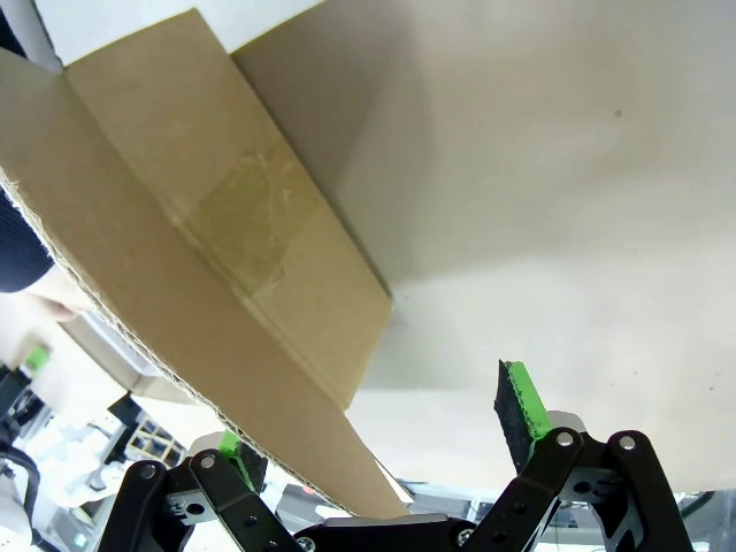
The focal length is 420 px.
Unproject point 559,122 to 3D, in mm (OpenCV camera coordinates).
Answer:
(94, -80, 182)

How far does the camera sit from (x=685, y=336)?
236 millimetres

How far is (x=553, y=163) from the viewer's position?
0.651 ft

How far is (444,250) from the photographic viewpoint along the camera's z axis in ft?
0.88

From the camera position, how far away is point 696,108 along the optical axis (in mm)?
143

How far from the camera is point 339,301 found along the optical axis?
266 millimetres

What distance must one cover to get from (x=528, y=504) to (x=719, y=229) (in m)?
0.21

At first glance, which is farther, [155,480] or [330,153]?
[330,153]

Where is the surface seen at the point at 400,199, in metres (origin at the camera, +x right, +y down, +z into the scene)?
(0.019, -0.052, 0.251)

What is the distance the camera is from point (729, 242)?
0.585ft

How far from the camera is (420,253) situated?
0.28 m

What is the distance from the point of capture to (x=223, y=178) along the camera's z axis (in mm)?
200

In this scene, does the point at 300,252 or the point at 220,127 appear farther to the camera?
the point at 300,252

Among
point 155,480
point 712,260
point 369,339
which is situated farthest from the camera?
point 369,339

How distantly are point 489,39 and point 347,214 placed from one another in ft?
0.48

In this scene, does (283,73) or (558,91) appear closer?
(558,91)

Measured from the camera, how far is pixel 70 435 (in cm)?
246.9

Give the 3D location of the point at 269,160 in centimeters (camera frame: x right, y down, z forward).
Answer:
(-5.7, -7.1, 22.9)

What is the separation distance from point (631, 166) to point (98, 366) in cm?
53.4

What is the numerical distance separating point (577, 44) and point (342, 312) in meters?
0.20

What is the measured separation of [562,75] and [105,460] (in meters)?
3.19

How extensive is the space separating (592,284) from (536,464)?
0.19 metres

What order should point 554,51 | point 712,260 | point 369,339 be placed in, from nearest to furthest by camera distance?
point 554,51 → point 712,260 → point 369,339
